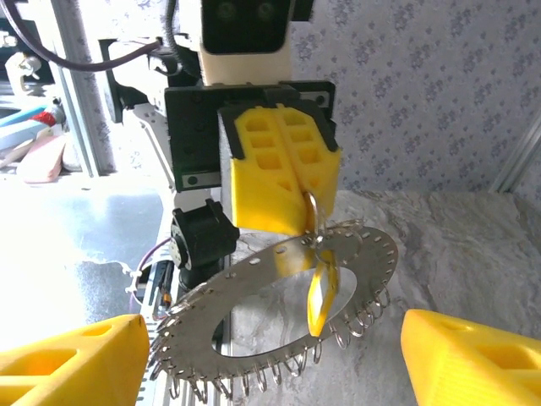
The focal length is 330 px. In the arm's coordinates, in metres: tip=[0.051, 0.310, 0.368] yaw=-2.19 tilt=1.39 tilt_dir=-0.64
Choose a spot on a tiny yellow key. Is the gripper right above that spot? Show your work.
Tiny yellow key: at (325, 281)
Where the gripper would land: below the picture
Gap right in the picture ≈ 0.023 m
Gap up in the picture ≈ 0.035 m
Picture right, in the arm's axes = (cos(yaw), sin(yaw)) = (cos(-2.19), sin(-2.19)) = (-0.580, -0.814)
Picture up, in the arm's axes = (-sin(yaw), cos(yaw)) = (0.814, -0.580)
Move = gap right * picture right + gap up * picture up = 0.023 * (-0.580, -0.814) + 0.035 * (0.814, -0.580) = (0.015, -0.039) m
New position = tip + move = (0.051, 0.310) + (0.015, -0.039) = (0.066, 0.271) m
Distance to move = sqrt(0.015^2 + (-0.039)^2) = 0.042 m
Lined up (within 0.02 m)? 0.042 >= 0.02, so no
